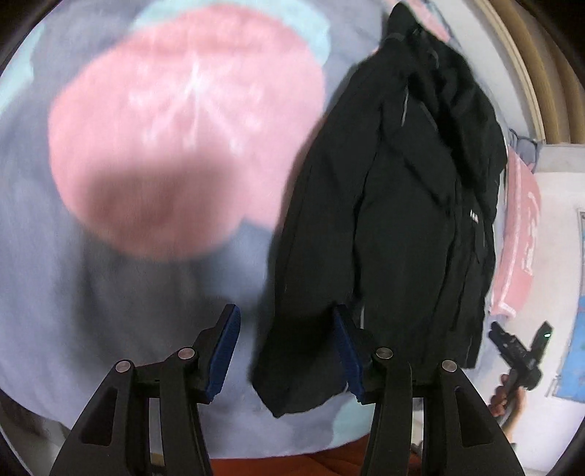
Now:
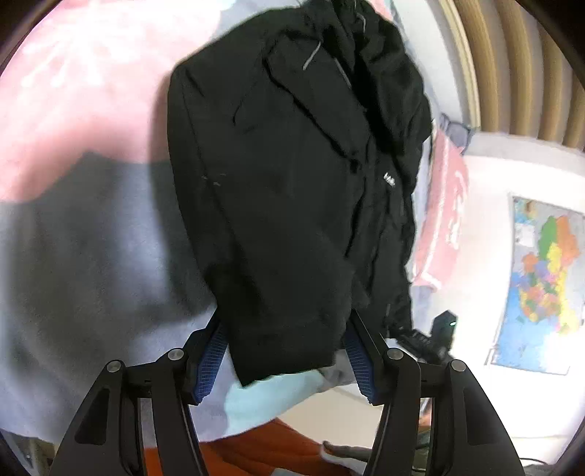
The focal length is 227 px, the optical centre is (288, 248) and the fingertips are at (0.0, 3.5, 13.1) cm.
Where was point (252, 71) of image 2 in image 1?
[374, 143]
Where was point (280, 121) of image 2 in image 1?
[397, 186]
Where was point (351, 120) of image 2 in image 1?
[443, 166]
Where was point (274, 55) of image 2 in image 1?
[384, 120]
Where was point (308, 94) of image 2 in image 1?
[411, 151]
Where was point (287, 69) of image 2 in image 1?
[392, 130]
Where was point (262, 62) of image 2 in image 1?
[379, 130]
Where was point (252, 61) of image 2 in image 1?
[373, 133]
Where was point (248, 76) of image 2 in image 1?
[372, 149]
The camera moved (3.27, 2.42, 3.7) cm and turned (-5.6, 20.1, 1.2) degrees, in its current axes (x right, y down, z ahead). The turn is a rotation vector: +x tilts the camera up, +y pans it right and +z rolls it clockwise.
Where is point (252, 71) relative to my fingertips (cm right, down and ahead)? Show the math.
In image 1: (374, 143)
Lens distortion: too large to triangulate
Estimated depth ≈ 12.2 cm
Right of the camera ≈ -2.5 cm
Down from the camera ≈ -12.4 cm
From the fingertips = (right, down, depth) - fingertips = (-2.5, -12.4, 12.2) - (0.0, 3.5, 13.1) = (-2.5, -15.9, -0.9) cm
Would closing now pinch that exact spot? no
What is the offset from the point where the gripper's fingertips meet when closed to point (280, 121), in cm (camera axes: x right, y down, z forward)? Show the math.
In image 1: (397, 186)
Lens distortion: too large to triangulate
Estimated depth ≈ 15.3 cm
Right of the camera ≈ -0.5 cm
Down from the camera ≈ -9.6 cm
From the fingertips = (right, down, depth) - fingertips = (-0.5, -9.6, 15.3) - (0.0, 3.5, 13.1) = (-0.5, -13.1, 2.2) cm
Would closing now pinch that exact spot? no
